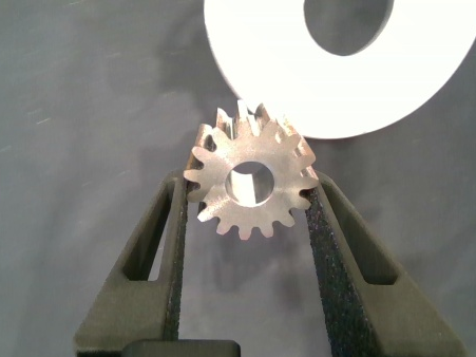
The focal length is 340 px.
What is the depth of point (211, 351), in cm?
6.1
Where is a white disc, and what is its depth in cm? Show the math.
Position in the image: (343, 63)
Endpoints: (220, 69), (455, 69)
Size in the image = 455 − 220 = 235 px
Real size ≈ 12.6 cm
Distance = focal length × real size ÷ size in the image = 340 × 12.6 ÷ 235 = 18.2 cm
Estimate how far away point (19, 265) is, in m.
0.234
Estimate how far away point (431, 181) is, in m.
0.219
